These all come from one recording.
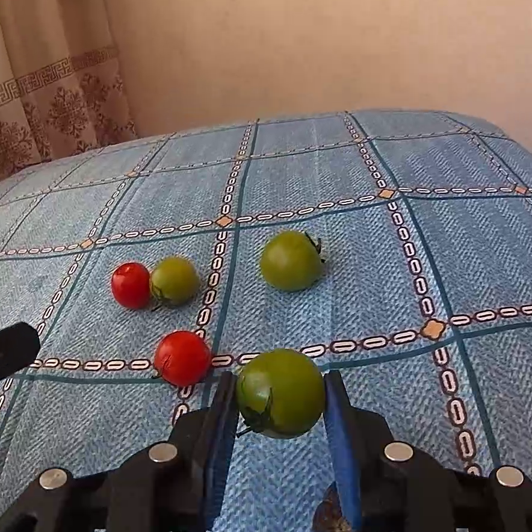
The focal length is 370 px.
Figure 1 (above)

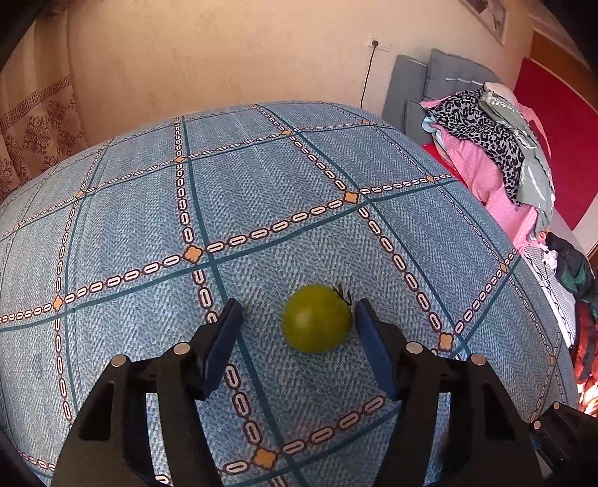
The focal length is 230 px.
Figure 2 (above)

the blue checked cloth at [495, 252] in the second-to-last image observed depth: 214 mm
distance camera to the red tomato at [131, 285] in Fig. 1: 213 mm
